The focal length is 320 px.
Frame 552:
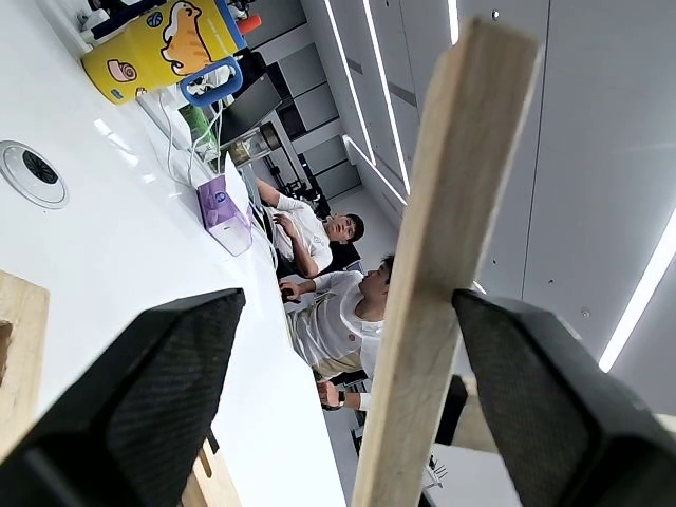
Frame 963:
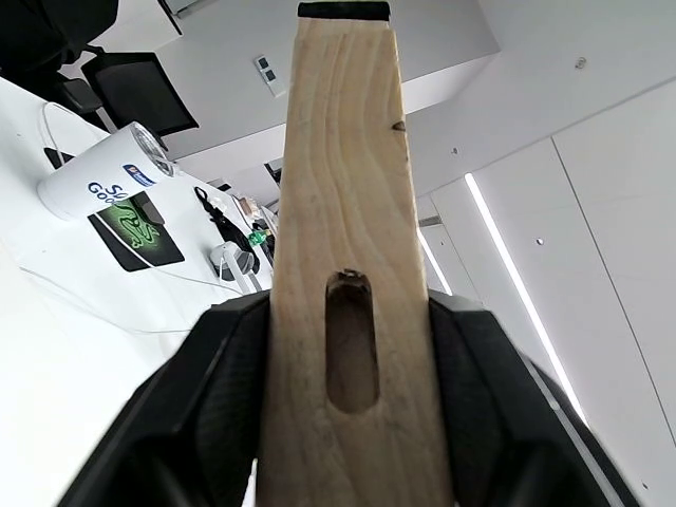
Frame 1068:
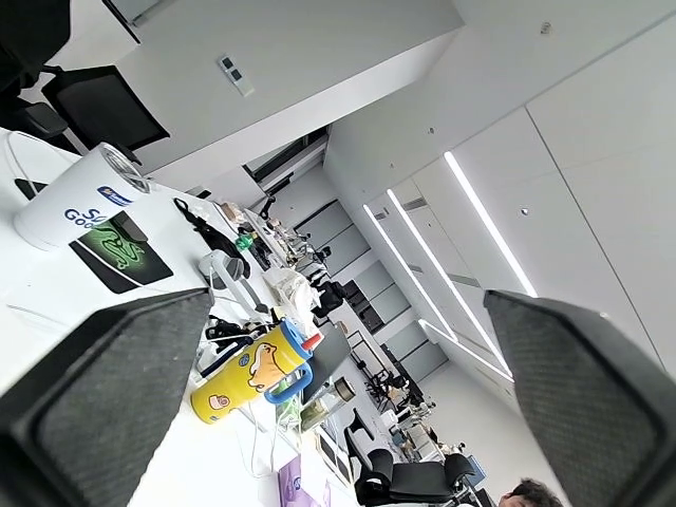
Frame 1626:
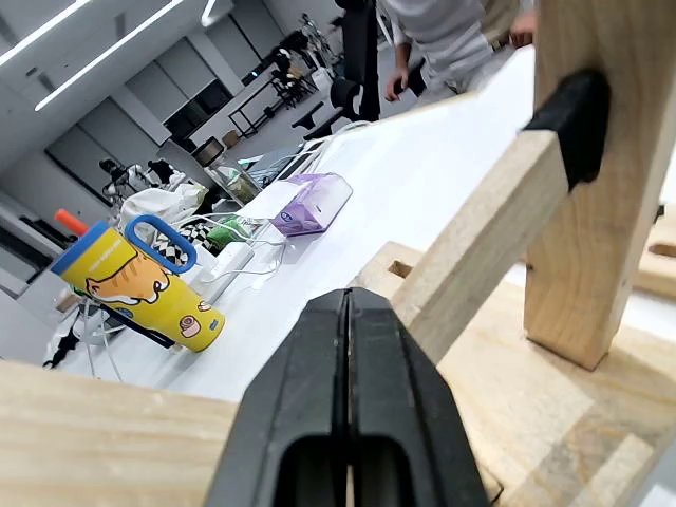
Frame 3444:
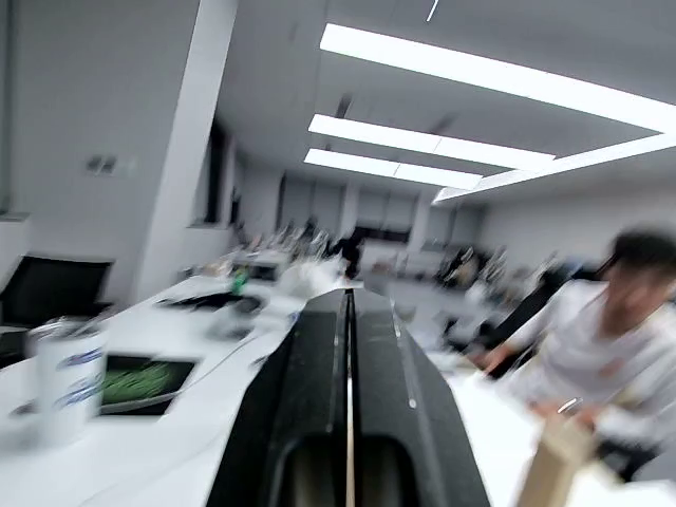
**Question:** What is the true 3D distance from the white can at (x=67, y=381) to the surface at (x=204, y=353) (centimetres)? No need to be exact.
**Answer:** 42 centimeters

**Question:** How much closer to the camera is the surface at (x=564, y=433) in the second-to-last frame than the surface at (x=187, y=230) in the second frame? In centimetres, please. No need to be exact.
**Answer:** 82 centimeters

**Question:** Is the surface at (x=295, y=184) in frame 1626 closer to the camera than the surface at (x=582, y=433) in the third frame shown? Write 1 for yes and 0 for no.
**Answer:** 0

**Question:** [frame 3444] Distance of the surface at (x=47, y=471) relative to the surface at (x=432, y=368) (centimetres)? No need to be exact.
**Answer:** 60 centimeters

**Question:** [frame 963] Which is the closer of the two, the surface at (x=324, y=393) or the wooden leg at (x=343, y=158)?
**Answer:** the surface at (x=324, y=393)

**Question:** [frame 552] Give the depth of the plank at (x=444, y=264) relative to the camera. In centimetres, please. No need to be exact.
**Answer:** 10 centimeters

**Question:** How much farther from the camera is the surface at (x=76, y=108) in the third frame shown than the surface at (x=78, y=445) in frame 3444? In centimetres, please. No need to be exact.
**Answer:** 97 centimeters

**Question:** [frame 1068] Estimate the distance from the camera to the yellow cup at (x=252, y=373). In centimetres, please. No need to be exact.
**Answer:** 54 centimeters

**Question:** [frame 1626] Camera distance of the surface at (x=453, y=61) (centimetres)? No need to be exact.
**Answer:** 109 centimeters

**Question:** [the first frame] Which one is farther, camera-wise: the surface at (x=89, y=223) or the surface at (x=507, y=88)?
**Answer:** the surface at (x=89, y=223)

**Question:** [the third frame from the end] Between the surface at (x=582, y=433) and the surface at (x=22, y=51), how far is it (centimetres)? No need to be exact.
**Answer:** 177 centimeters

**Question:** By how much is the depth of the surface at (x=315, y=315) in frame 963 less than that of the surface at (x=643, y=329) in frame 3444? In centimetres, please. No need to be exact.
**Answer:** 86 centimeters

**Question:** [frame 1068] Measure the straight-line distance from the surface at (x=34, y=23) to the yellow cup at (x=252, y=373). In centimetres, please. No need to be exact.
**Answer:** 153 centimeters

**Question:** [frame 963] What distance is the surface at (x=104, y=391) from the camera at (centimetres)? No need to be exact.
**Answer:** 39 centimeters

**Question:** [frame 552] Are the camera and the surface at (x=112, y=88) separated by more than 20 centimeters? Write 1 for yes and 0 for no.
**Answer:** 1

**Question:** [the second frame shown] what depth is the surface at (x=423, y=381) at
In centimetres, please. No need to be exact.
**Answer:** 7 centimeters

